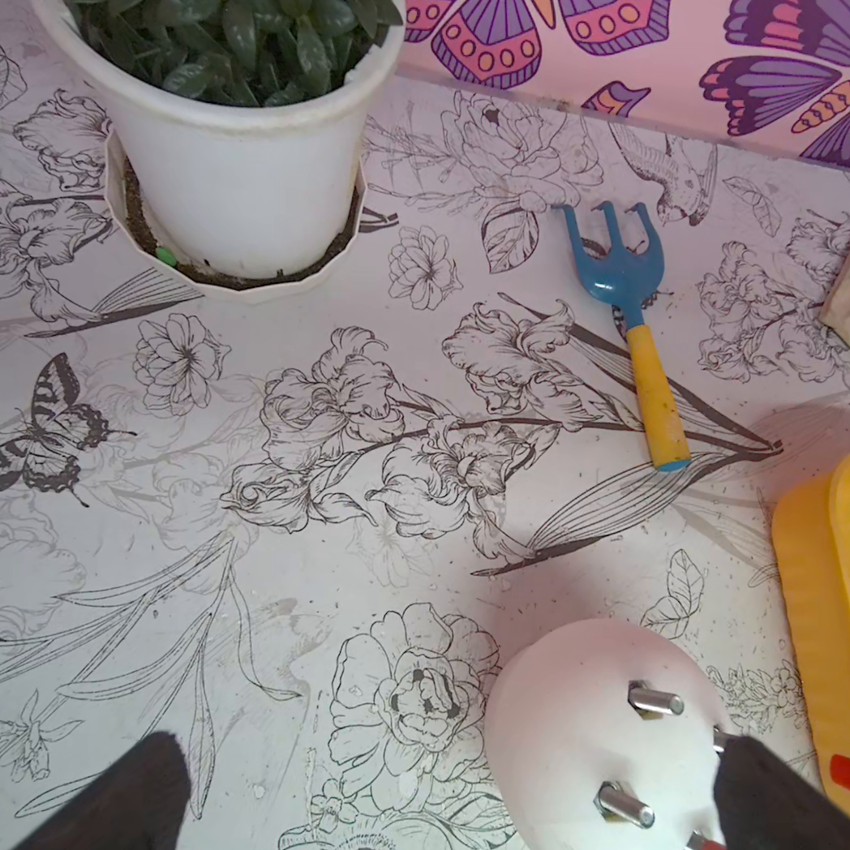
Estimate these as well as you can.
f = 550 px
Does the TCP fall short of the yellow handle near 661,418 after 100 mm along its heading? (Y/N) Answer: Y
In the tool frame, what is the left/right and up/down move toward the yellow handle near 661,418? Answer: It's 14.7 cm right and 6.3 cm down in the gripper's frame.
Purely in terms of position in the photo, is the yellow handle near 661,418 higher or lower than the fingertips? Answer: The yellow handle near 661,418 is higher in the photo.
